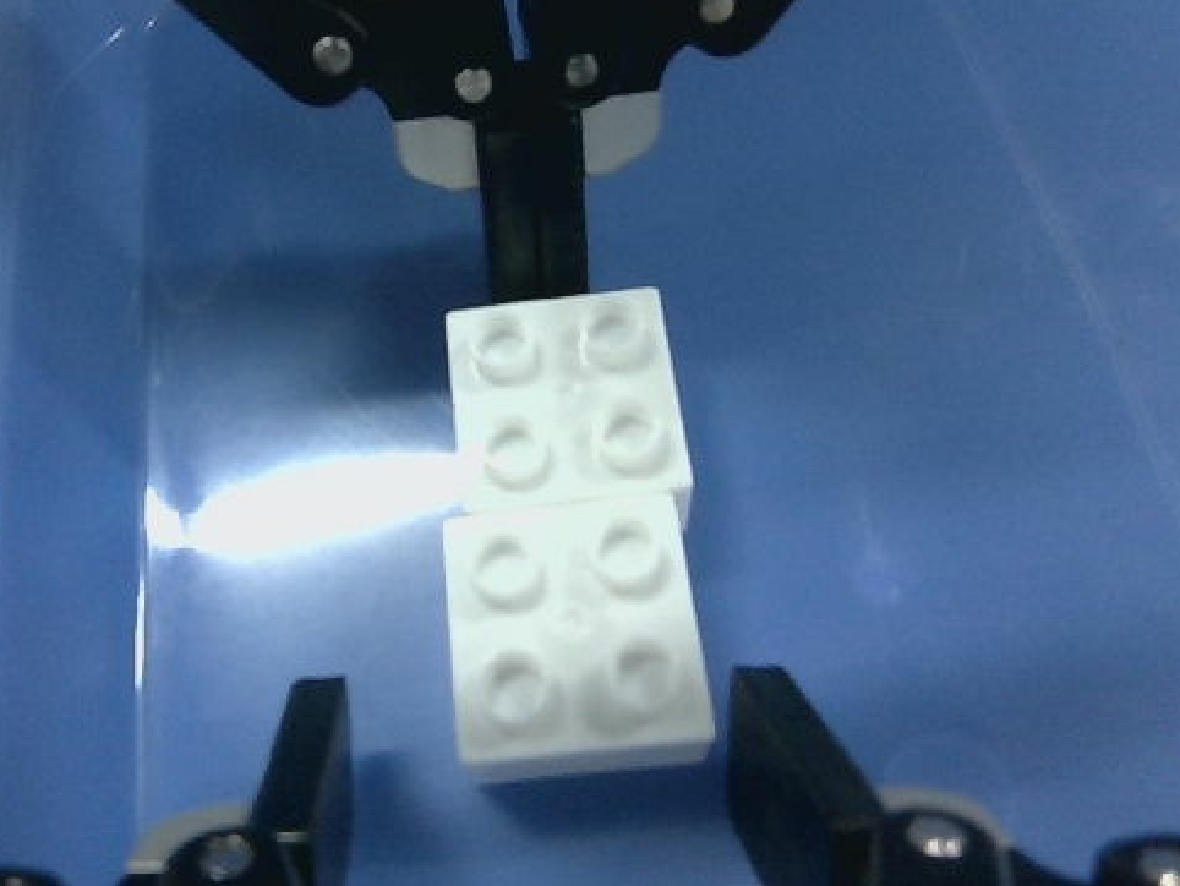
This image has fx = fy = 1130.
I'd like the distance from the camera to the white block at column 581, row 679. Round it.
14 cm
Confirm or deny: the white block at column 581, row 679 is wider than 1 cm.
yes
